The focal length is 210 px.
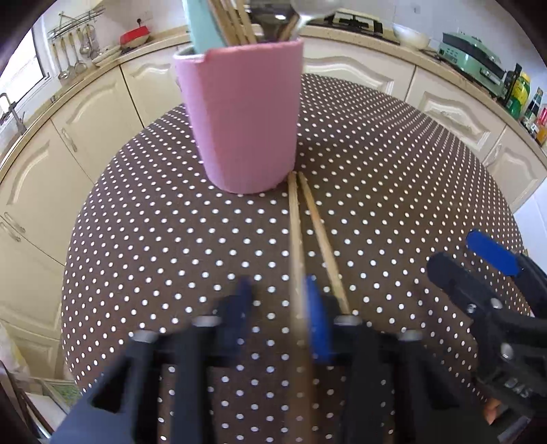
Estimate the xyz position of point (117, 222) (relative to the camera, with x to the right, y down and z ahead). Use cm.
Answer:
(-15.6, -0.5, 16.5)

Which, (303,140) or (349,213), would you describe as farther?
(303,140)

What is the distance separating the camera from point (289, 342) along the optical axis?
0.120 m

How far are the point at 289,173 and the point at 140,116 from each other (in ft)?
4.078

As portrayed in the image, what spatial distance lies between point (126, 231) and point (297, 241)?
0.155 meters

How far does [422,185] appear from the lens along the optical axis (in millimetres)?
185

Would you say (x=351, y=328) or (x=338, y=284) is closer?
(x=351, y=328)

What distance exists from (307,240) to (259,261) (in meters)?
0.039

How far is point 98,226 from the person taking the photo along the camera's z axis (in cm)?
16.3

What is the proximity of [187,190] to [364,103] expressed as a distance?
28.9 centimetres

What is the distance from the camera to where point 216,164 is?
15.6 cm

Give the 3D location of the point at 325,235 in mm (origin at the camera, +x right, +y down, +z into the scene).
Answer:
(39, 5, 157)

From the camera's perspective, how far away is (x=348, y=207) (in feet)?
0.559

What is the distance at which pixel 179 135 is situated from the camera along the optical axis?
22.5cm

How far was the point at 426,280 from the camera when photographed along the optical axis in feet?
0.446

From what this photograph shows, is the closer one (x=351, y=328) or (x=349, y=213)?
(x=351, y=328)

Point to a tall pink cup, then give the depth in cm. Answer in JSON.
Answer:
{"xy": [243, 113], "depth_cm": 11.5}

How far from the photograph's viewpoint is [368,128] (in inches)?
9.11
